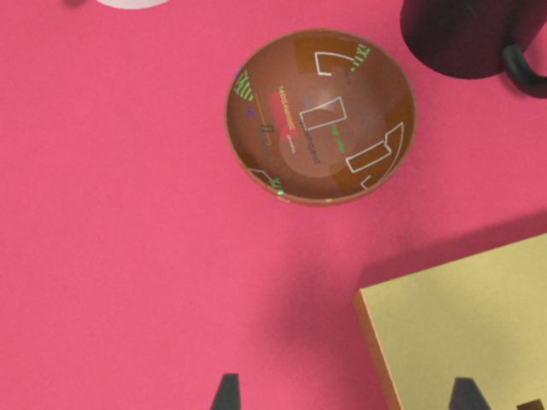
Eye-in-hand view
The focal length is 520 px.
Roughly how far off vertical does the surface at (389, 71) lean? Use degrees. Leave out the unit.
10
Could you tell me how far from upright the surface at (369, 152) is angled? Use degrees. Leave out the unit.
52
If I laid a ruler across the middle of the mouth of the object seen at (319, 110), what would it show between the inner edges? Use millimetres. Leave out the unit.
82
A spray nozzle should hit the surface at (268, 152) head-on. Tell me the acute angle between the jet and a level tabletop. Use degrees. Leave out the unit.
54
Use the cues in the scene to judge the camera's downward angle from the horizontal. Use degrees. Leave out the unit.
72
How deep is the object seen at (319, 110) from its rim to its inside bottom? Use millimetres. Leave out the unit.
33
